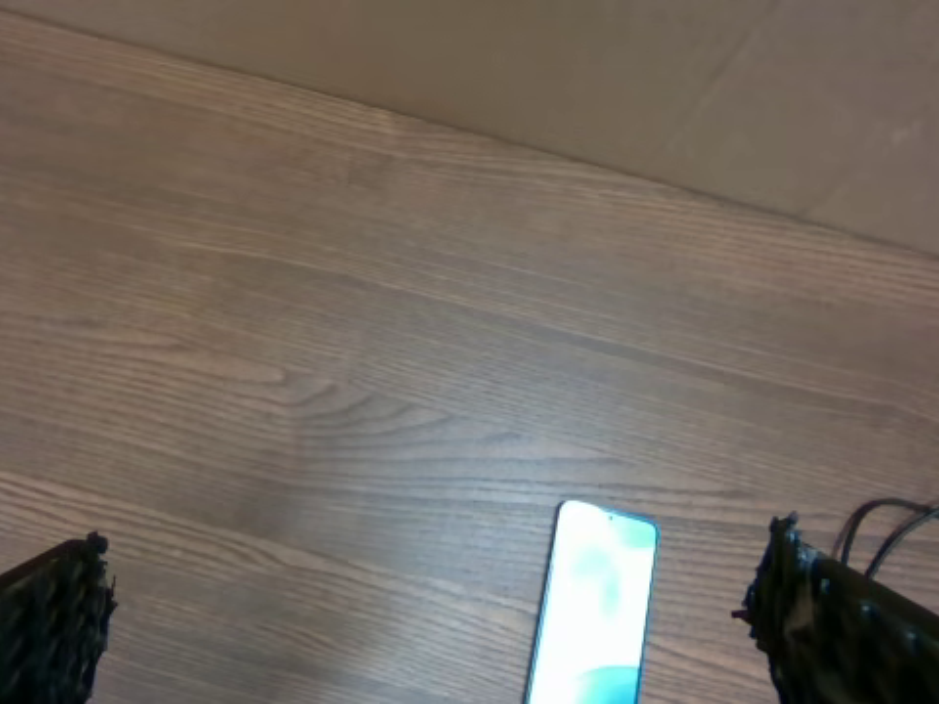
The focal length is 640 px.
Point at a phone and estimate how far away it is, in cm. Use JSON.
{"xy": [597, 607], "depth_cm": 45.1}
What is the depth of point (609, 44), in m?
0.450
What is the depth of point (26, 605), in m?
0.074
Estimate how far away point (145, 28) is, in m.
0.549
